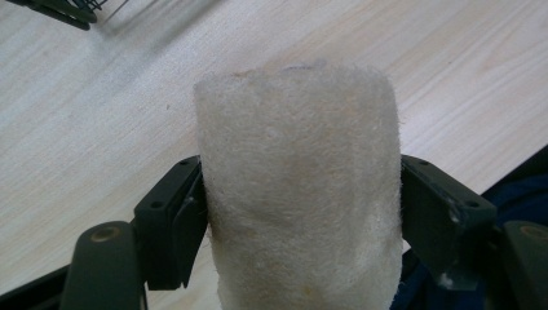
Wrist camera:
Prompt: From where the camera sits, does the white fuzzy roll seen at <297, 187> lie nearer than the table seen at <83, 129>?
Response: Yes.

